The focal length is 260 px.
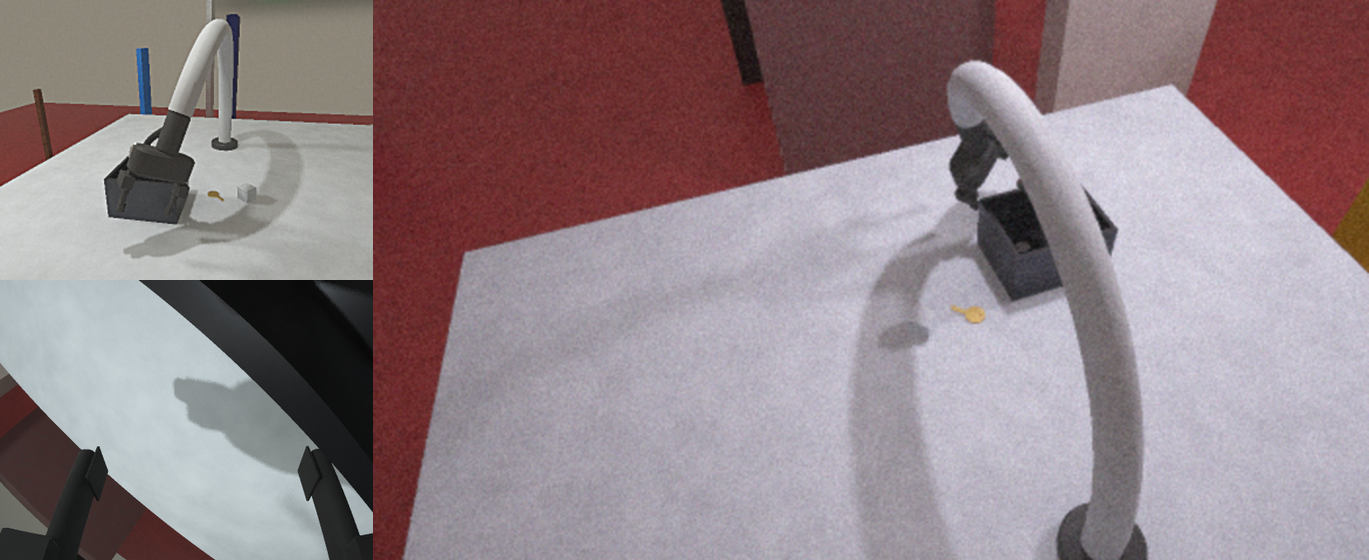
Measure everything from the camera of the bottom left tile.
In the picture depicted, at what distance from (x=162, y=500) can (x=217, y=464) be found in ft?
0.324

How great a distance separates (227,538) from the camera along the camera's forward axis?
0.252m

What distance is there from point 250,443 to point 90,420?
14.7 centimetres

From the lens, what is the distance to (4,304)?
7.71 inches

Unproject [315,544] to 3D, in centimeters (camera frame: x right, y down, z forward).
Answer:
(11.4, 10.9, 19.7)

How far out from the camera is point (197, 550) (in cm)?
236.2

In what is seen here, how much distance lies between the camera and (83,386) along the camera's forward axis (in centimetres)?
20.9

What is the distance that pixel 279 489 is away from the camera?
178 millimetres

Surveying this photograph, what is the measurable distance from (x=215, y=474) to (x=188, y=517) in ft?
0.288

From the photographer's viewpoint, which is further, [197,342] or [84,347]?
[84,347]

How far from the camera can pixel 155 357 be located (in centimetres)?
15.9

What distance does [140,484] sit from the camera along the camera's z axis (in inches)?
10.26

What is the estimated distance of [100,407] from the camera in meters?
0.215

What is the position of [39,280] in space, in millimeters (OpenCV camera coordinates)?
(-113, -107, 162)

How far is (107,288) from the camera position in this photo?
144 mm

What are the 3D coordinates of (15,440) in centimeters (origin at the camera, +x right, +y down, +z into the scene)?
(-77.9, 8.7, 102.8)

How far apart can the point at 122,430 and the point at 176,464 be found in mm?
54

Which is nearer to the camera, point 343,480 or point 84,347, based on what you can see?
point 343,480

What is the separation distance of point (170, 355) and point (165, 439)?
7.1 centimetres

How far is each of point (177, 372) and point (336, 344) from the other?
105 mm
